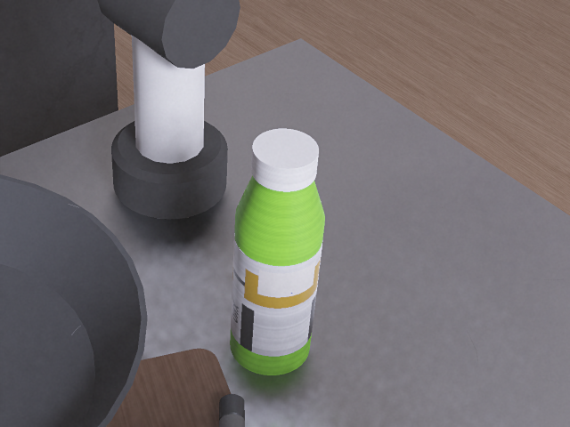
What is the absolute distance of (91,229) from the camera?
54.2 cm

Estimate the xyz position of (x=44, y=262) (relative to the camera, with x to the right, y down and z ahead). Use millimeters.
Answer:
(-132, 27, 560)

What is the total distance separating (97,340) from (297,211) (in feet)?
0.45

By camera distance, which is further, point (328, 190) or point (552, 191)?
point (552, 191)

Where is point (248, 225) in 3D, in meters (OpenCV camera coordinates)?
(-0.017, 0.006, 0.473)

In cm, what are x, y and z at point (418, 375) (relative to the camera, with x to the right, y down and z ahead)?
(7.0, 8.5, 53.6)

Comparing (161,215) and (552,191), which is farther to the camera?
(552,191)

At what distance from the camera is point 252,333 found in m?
0.51

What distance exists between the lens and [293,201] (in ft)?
1.52

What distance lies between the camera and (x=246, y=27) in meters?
2.26

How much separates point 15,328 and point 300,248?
166mm

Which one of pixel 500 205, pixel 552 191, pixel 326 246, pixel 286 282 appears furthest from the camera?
pixel 552 191

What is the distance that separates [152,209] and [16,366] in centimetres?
13.4

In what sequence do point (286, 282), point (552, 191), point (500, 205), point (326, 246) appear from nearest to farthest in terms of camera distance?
point (286, 282), point (326, 246), point (500, 205), point (552, 191)

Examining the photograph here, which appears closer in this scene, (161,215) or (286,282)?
(286,282)

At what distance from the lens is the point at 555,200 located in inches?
73.28

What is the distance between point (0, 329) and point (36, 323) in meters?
0.02

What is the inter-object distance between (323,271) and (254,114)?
160mm

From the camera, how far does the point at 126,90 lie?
204.1 cm

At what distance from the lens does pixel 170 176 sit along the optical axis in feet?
1.95

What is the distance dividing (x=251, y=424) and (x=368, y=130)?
0.865 feet

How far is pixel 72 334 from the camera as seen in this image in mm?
534

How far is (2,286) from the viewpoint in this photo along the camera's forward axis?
0.56 m
